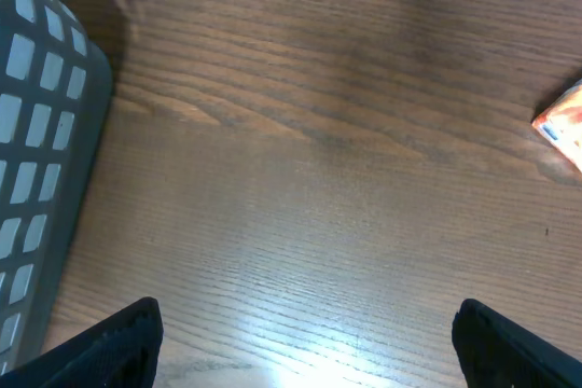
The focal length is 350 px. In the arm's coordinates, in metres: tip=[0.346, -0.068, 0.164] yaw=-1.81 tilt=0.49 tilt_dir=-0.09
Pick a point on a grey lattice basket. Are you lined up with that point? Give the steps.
Grey lattice basket: pixel (33, 69)
Going straight down, the gripper lands at: (322, 245)
Offset right in the image ~ -0.163 m
Offset up in the image ~ 0.108 m
Image right, in the arm's axes = (cos(yaw), sin(yaw)) = (cos(-1.81), sin(-1.81)) = (-0.237, -0.972)
Image up, in the arm's axes = (-sin(yaw), cos(yaw)) = (0.972, -0.237)
Move = offset right * image right + offset up * image up = -0.163 * (-0.237, -0.972) + 0.108 * (0.972, -0.237) = (0.144, 0.133) m
New position = tip + move = (0.346, -0.068) + (0.144, 0.133) = (0.490, 0.065) m
Distance to move = sqrt(0.144**2 + 0.133**2) = 0.196 m
Lined up (within 0.02 m)? 0.196 >= 0.02, so no
